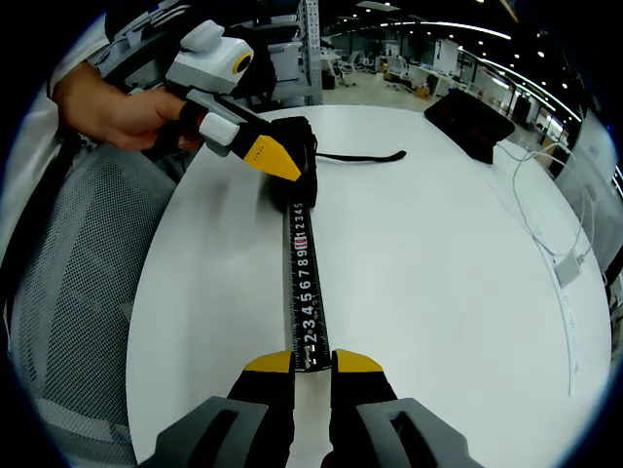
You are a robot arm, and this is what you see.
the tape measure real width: 21mm.
